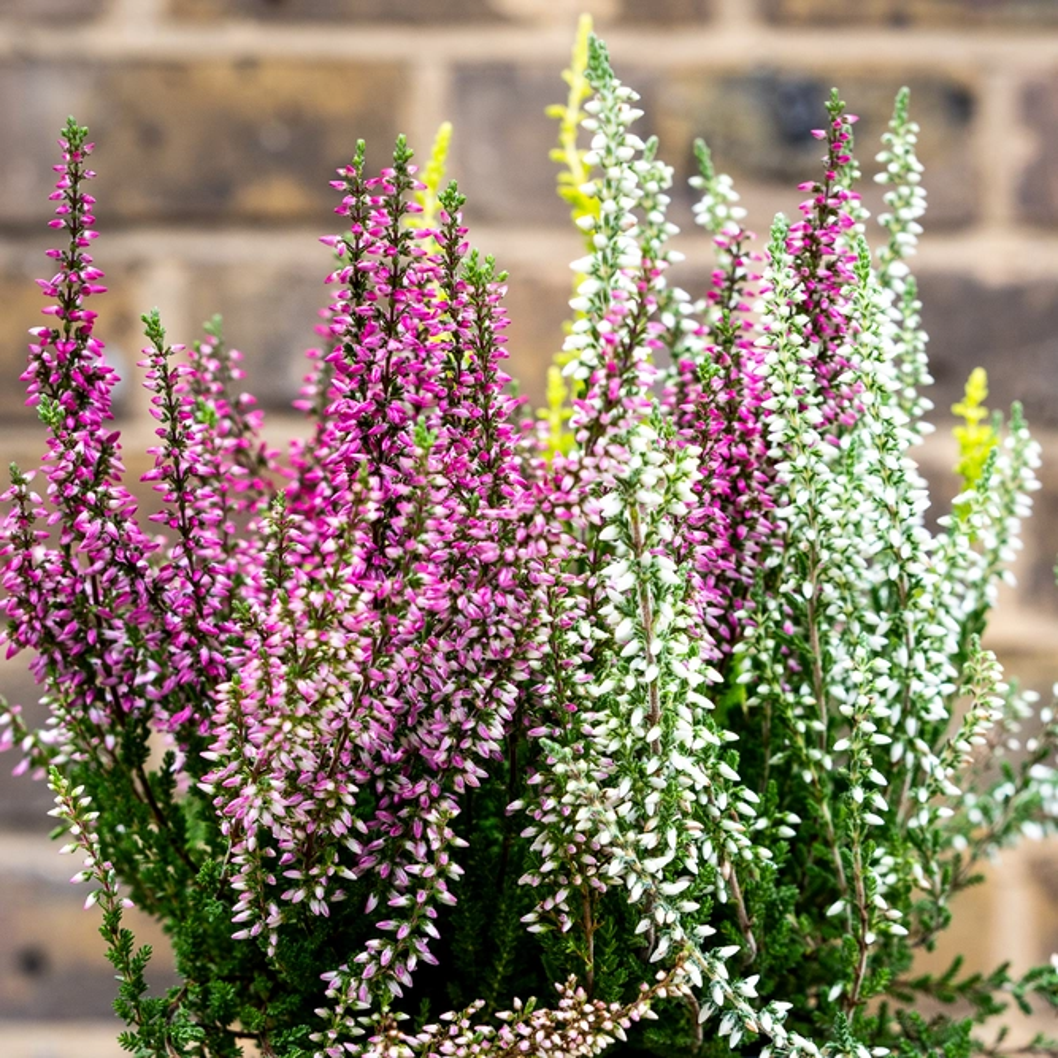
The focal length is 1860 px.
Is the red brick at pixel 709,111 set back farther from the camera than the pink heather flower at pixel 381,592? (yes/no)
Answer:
yes
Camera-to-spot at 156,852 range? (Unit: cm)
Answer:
49.2cm.
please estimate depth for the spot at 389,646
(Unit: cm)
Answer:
43.7cm or so.
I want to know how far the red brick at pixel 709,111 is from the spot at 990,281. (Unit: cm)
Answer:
14.2cm or so.
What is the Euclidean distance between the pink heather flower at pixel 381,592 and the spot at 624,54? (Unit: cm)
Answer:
About 44.3cm apart.
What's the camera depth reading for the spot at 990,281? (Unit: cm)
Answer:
Its depth is about 80.3cm.
